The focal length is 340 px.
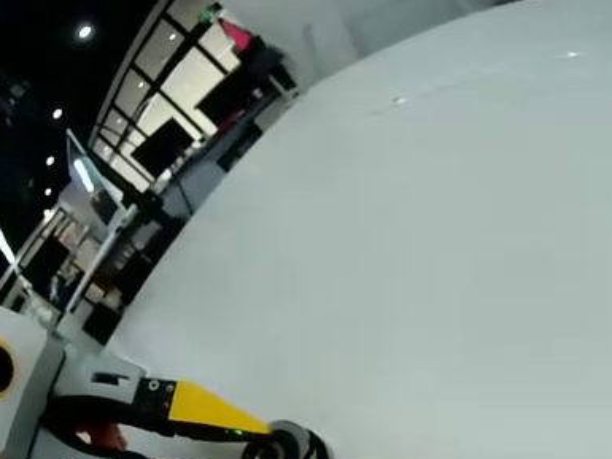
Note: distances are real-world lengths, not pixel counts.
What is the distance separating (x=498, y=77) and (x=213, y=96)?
315.6cm

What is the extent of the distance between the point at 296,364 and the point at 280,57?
243.6cm

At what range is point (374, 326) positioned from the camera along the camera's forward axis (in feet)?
0.554

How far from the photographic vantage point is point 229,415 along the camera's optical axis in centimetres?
12.6

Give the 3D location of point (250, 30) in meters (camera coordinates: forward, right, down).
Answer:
(2.102, -0.383, -1.460)

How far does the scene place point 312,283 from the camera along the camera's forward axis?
0.773 ft

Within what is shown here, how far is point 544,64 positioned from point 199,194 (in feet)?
6.492

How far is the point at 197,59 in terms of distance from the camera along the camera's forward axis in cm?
316.1

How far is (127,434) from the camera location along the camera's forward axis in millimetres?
245

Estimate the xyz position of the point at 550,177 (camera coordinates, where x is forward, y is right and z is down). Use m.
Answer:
(0.163, 0.146, -0.040)

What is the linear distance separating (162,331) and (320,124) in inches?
16.78

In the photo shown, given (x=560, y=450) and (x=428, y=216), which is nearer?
(x=560, y=450)

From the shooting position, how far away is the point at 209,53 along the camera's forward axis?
10.126ft

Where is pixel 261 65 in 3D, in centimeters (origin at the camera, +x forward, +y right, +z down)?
(221.4, -30.9, -119.9)

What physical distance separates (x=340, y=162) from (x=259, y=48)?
7.227 feet

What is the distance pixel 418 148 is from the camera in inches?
11.42

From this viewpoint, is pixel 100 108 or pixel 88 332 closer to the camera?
pixel 88 332

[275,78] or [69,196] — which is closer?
[275,78]

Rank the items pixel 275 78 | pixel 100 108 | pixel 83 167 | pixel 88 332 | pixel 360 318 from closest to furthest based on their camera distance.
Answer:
pixel 360 318
pixel 83 167
pixel 275 78
pixel 88 332
pixel 100 108

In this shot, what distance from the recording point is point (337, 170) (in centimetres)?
36.5

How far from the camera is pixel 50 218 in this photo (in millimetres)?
3893

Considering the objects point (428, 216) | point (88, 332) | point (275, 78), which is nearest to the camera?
point (428, 216)

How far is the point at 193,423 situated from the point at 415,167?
242 mm
